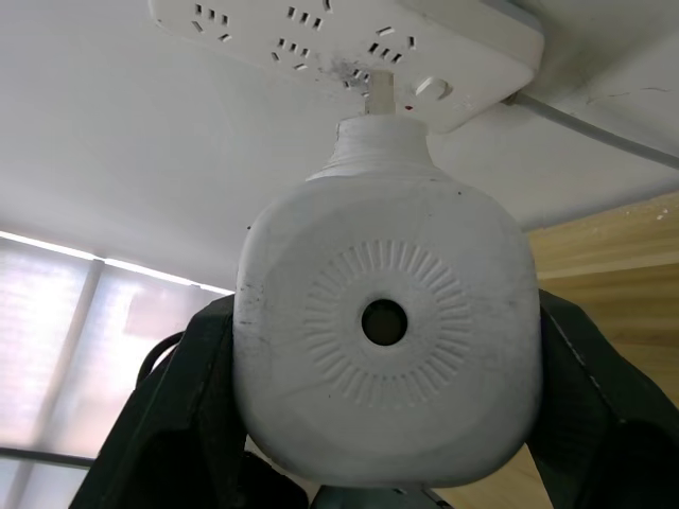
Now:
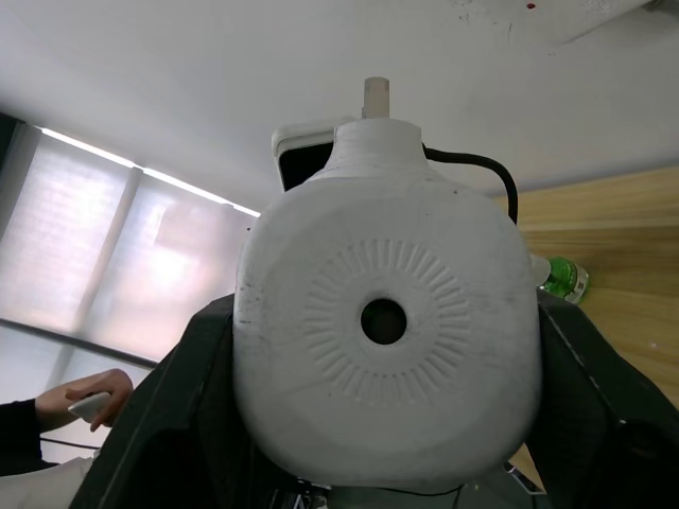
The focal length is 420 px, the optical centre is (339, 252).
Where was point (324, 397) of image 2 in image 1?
moved
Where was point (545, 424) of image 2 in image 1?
on the gripper
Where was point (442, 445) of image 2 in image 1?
on the gripper
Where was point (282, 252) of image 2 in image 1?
moved
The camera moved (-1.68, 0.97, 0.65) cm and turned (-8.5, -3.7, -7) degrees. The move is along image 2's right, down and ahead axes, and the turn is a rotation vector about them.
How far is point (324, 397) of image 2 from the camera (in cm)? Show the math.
In image 1: it moved, so can't triangulate
Depth by eye ≈ 7.1 cm
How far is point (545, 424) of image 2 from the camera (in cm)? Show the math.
In image 1: it moves with the camera, so can't triangulate
Depth by eye ≈ 7.3 cm
